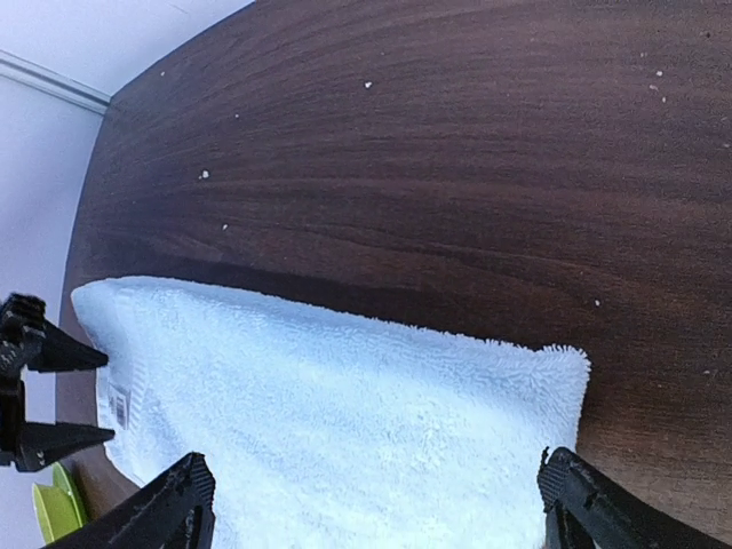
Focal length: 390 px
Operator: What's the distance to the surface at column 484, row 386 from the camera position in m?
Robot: 0.114m
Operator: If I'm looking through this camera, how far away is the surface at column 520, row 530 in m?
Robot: 0.104m
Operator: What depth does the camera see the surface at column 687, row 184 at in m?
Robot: 0.108m
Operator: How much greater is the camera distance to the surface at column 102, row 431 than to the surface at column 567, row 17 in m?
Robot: 0.080m
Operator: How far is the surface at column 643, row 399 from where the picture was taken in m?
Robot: 0.107m
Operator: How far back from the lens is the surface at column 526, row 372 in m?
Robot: 0.108m
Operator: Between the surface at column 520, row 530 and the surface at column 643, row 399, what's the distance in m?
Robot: 0.061m
